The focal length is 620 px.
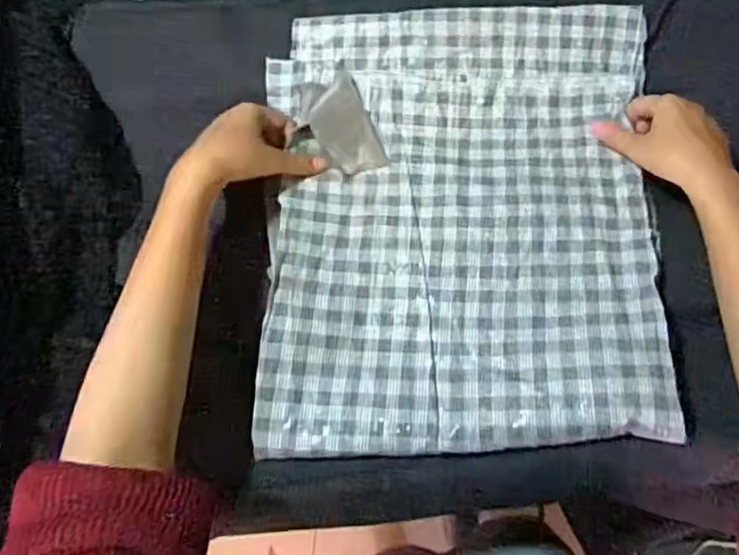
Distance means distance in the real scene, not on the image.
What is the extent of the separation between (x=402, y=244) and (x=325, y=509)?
0.679ft

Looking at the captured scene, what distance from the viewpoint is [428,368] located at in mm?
480

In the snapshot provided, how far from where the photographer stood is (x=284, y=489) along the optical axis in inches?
18.79

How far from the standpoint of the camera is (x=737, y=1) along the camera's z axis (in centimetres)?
55.3

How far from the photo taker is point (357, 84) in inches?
21.96

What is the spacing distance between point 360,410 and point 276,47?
0.373m

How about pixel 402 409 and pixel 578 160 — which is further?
pixel 578 160

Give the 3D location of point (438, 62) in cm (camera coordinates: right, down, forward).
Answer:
(6.4, -19.7, 55.3)

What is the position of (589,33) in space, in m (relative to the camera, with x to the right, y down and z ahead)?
(0.202, -0.223, 0.531)

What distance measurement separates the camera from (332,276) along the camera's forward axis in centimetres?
51.1

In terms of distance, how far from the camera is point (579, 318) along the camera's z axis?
1.526 ft

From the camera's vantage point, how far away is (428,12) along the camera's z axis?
0.546m

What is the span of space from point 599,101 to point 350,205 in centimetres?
24.2

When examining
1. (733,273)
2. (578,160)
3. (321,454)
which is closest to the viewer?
(733,273)

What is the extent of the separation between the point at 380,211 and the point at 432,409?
0.169 meters

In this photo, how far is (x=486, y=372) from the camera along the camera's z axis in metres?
0.469

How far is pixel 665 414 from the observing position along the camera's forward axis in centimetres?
42.4

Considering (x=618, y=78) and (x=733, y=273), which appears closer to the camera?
(x=733, y=273)

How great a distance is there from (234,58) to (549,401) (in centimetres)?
43.2

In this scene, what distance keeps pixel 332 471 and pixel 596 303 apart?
233 millimetres

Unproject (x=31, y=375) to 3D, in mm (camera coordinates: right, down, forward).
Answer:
(-233, 66, 484)

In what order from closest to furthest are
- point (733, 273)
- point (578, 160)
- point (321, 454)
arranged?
point (733, 273)
point (321, 454)
point (578, 160)
